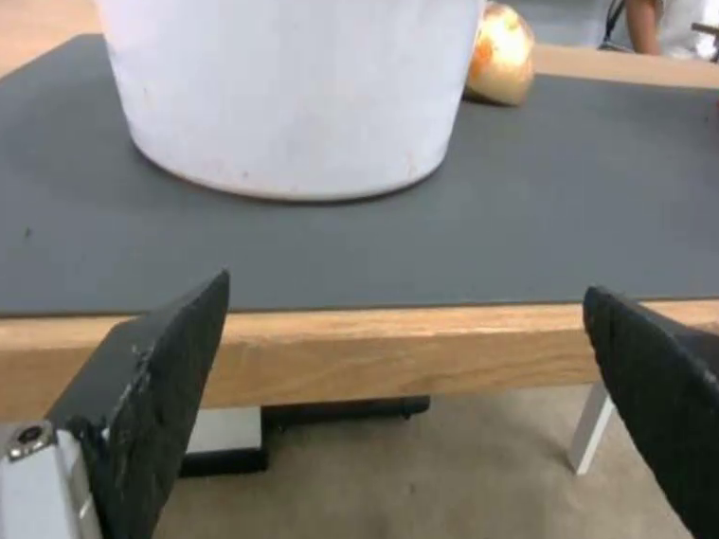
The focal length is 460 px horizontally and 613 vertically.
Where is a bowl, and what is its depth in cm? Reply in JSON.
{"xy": [294, 72], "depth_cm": 20.0}
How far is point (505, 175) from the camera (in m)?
0.288
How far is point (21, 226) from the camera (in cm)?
19.3
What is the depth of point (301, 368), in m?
0.175
